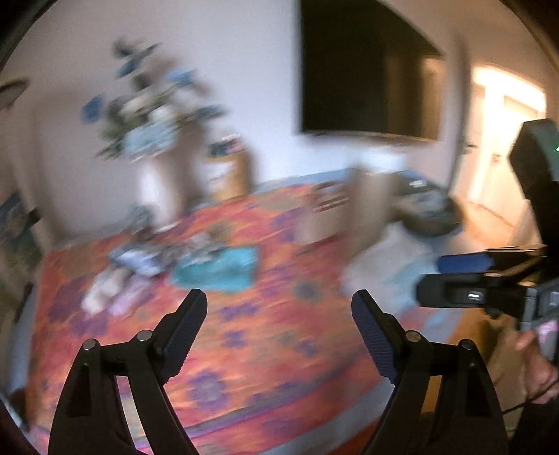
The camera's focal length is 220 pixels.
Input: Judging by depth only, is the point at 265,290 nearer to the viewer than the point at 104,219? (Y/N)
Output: Y
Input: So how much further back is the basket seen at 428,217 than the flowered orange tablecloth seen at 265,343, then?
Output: About 126 millimetres
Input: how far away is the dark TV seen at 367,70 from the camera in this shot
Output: About 437 millimetres
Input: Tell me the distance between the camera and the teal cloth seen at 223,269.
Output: About 307 millimetres
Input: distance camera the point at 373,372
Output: About 180 millimetres
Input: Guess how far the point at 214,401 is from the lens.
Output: About 161 millimetres
